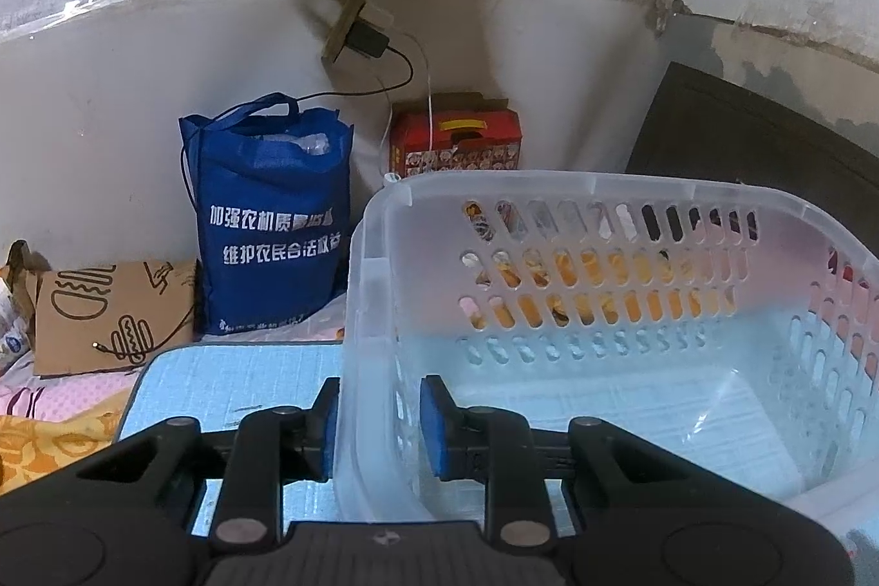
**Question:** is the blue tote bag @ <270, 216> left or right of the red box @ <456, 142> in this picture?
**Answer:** Left

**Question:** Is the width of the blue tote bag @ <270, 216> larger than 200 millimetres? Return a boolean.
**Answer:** True

